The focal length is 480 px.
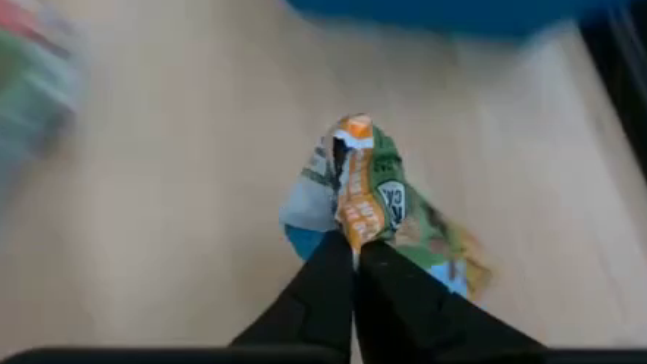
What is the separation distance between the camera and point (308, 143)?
0.205m

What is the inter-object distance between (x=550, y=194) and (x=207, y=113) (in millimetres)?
184

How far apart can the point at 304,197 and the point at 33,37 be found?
119mm

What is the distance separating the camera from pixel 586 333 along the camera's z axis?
0.770ft

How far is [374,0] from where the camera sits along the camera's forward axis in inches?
8.43

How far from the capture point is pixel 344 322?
0.216 ft

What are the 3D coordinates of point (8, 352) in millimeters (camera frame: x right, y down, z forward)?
(-92, 50, 135)

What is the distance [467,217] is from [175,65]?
0.485 ft

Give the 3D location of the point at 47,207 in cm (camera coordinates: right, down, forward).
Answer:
(-9.1, 0.9, 15.3)

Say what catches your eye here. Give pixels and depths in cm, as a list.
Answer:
- green-and-orange granola bar (373,203): 11.4 cm

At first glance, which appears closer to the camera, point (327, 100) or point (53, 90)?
point (53, 90)

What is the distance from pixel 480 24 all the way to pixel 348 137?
15.6 cm

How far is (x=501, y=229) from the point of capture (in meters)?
0.235

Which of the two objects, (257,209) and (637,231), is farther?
(637,231)

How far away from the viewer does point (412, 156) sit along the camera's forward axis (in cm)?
22.7

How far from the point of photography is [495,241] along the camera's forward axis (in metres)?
0.231

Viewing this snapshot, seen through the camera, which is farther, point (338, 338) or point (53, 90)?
point (53, 90)

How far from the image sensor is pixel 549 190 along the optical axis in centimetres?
25.9
